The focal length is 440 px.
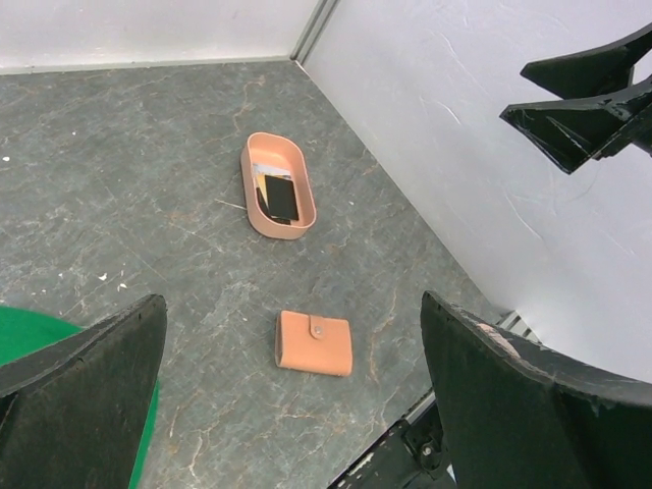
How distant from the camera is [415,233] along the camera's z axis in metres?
0.859

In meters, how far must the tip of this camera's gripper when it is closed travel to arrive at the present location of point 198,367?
0.413

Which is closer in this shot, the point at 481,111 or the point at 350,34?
the point at 481,111

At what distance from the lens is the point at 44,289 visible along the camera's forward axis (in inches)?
18.61

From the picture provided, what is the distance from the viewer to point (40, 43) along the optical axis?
62.0 cm

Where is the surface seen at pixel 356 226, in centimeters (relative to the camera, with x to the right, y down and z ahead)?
(5.2, -3.2, 78.8)

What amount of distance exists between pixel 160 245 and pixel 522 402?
0.556 m

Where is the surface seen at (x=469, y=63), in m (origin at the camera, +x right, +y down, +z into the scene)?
(0.251, -0.319, 0.792)

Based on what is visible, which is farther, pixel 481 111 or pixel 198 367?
pixel 481 111

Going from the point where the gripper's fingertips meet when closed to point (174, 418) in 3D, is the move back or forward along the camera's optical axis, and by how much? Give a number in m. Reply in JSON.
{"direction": "forward", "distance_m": 0.323}

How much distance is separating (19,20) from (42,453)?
72.0 cm

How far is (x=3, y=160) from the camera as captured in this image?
52.7 cm

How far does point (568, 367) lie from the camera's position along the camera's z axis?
8.6 centimetres

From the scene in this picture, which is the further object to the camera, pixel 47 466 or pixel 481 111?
pixel 481 111

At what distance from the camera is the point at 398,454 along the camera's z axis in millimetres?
585

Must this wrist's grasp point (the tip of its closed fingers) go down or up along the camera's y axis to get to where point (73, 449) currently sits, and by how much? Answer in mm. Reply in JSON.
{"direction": "down", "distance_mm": 21}

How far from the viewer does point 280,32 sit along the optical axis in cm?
92.9

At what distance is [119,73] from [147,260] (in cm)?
35.6

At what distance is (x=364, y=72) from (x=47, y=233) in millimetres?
695

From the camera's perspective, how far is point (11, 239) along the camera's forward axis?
482mm

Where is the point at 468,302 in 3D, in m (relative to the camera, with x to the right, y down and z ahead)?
(0.260, 0.106, 0.827)

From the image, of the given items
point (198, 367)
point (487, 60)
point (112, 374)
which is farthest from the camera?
point (487, 60)

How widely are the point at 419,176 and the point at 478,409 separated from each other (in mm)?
856

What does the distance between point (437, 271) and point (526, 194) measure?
204 mm

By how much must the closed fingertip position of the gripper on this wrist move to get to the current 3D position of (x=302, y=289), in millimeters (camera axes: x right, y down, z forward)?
(-25, 48, 505)

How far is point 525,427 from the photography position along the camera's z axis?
8.2cm

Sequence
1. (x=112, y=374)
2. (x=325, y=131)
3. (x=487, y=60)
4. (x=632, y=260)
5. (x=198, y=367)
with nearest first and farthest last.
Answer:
(x=112, y=374), (x=198, y=367), (x=632, y=260), (x=487, y=60), (x=325, y=131)
